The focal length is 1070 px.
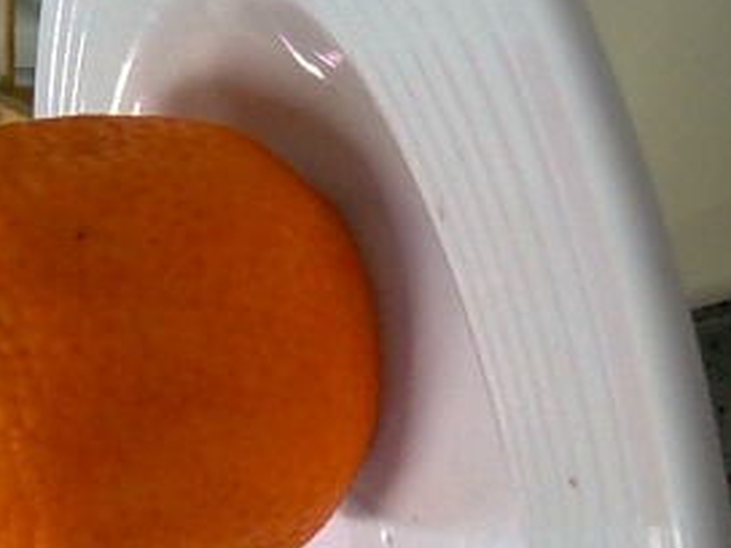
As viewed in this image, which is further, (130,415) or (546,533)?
(130,415)

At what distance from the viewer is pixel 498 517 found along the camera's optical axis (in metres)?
0.139

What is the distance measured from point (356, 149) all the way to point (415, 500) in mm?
53

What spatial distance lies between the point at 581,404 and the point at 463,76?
0.025 metres

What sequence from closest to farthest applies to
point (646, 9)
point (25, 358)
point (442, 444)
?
point (25, 358), point (442, 444), point (646, 9)

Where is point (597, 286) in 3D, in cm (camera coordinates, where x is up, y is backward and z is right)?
(-0.1, -6.4, 1.4)

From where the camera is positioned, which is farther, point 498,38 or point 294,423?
point 294,423

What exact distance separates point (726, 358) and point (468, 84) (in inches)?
5.46

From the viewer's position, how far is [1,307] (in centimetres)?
12.9

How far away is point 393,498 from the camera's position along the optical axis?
166 millimetres

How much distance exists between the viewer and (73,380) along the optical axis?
0.129m

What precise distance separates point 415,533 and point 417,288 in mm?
40

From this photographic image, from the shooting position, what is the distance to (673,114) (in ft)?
0.682

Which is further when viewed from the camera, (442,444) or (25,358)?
(442,444)

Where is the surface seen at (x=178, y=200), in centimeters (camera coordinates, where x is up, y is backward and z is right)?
(0.9, -14.2, -2.4)

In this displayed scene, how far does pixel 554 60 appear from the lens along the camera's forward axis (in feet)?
0.215

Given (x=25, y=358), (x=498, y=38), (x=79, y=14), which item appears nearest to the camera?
(x=498, y=38)

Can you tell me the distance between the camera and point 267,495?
5.69 inches

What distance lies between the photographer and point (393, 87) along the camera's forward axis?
0.089 metres

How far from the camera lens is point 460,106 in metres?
0.077

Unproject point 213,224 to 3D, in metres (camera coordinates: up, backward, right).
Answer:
(0.006, -0.142, -0.019)
